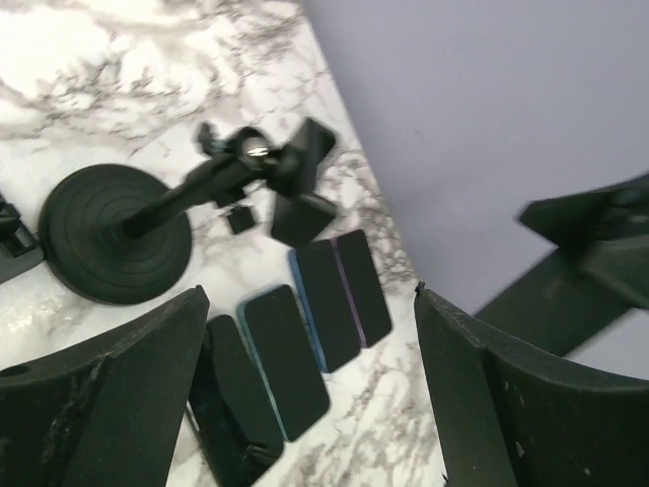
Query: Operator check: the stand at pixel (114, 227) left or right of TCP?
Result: To grasp the stand at pixel (114, 227), the jaws have to slide left.
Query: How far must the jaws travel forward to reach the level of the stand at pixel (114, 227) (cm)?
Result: Depth-wise, along the approach, the stand at pixel (114, 227) lies in front of the fingers by 12.0 centimeters.
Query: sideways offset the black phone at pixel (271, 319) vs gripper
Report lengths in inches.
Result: Relative to the jaws, the side-to-side position of the black phone at pixel (271, 319) is 1.9 inches to the left.
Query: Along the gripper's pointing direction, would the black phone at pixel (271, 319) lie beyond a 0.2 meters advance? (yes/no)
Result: no
